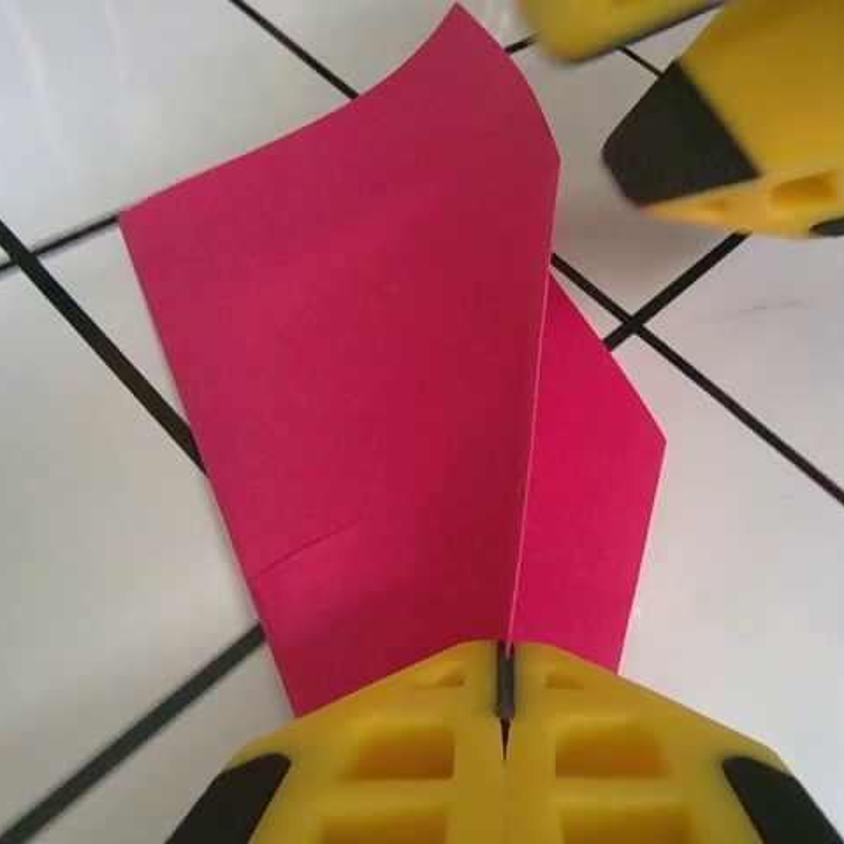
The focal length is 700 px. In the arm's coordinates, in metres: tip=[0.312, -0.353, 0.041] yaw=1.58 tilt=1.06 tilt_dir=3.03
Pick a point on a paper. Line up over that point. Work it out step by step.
Paper: at (345, 282)
Where the gripper would land: (466, 724)
Gap right in the picture ≈ -0.032 m
Gap up in the picture ≈ 0.093 m
Picture right, in the arm's axes = (cos(yaw), sin(yaw)) = (cos(1.58), sin(1.58)) = (-0.009, 1.000)
Picture up, in the arm's axes = (-sin(yaw), cos(yaw)) = (-1.000, -0.009)
Move = gap right × picture right + gap up × picture up = -0.032 × (-0.009, 1.000) + 0.093 × (-1.000, -0.009) = (-0.093, -0.033) m
Goal = tip + move = (0.312, -0.353) + (-0.093, -0.033) = (0.219, -0.386) m
Distance to move = √((-0.093)² + (-0.033)²) = 0.099 m
Lined up before moving (within 0.02 m)? 0.099 ≥ 0.02, so no
